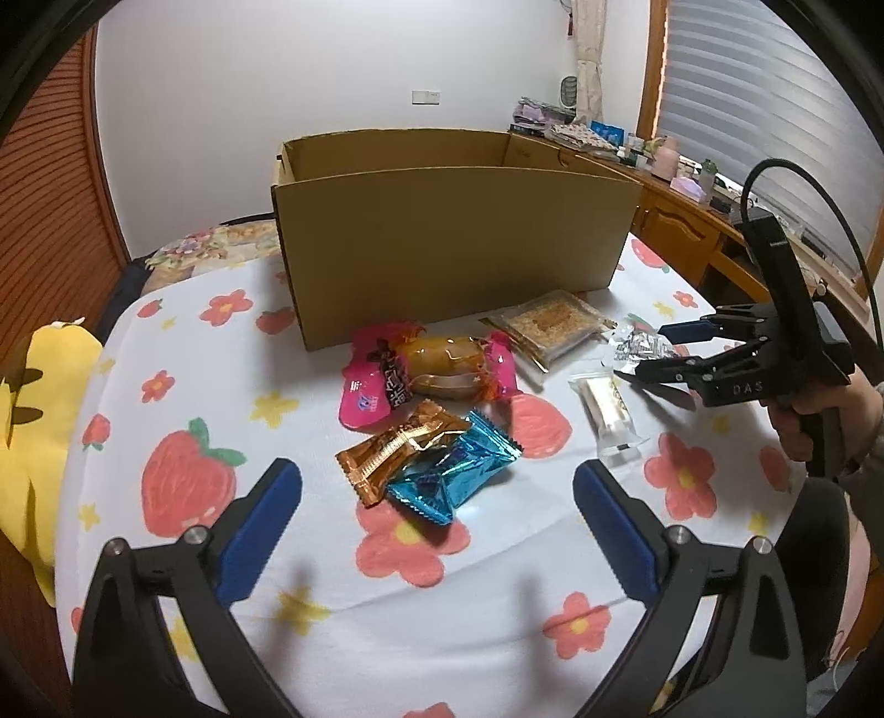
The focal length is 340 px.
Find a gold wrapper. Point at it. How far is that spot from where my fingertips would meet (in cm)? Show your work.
Where the fingertips would meet: pixel (438, 454), depth ≈ 13.1 cm
Gold wrapper: pixel (369, 464), depth ≈ 16.8 cm
Forward = object depth − fingertip depth = 16.8 − 13.1 = 3.7 cm
Right of the fingertips ≈ -3.6 cm
Down from the fingertips ≈ 1.6 cm
Distance = √(forward² + right² + down²) = √(3.7² + (-3.6)² + 1.6²) = 5.4 cm
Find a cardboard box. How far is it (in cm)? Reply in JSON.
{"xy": [425, 225], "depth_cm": 19.7}
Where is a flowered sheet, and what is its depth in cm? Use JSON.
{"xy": [373, 612], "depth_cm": 12.0}
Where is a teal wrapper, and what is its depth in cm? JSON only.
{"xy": [434, 484], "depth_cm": 15.5}
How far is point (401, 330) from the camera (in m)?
0.232
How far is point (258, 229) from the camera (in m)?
1.016
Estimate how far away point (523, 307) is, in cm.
25.4
